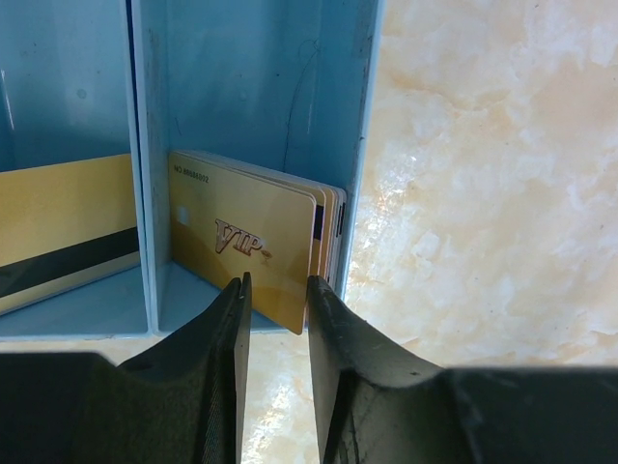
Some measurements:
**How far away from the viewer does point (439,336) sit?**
Roughly 275mm from the viewpoint.

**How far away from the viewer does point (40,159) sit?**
Roughly 189mm from the viewpoint.

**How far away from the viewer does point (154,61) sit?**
Roughly 148mm from the viewpoint.

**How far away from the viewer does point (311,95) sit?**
Roughly 201mm from the viewpoint.

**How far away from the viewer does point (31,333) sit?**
Roughly 149mm from the viewpoint.

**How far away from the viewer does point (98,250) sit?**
Roughly 181mm from the viewpoint.

